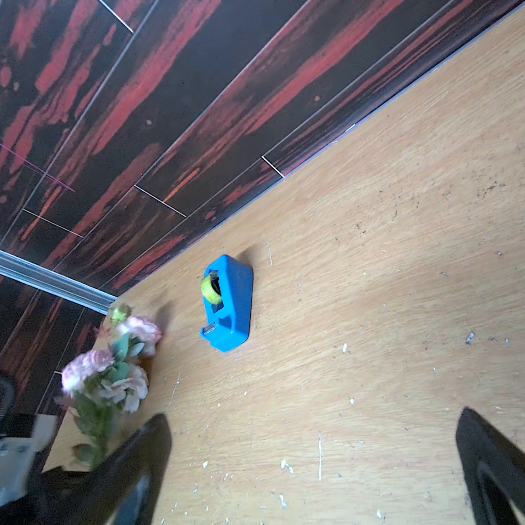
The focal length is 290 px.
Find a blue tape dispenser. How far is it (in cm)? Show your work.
Location: (227, 278)
Edge pixels: (203, 302), (251, 304)
Size in the image = sqrt((251 - 203)^2 + (304 - 302)^2) = 48 px
Physical size: about 6.7 cm
Distance from the camera = focal length * physical size / size in the image = 290 * 6.7 / 48 = 40.5 cm
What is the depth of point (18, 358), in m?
0.702
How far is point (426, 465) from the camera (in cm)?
20.0
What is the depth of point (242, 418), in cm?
32.7
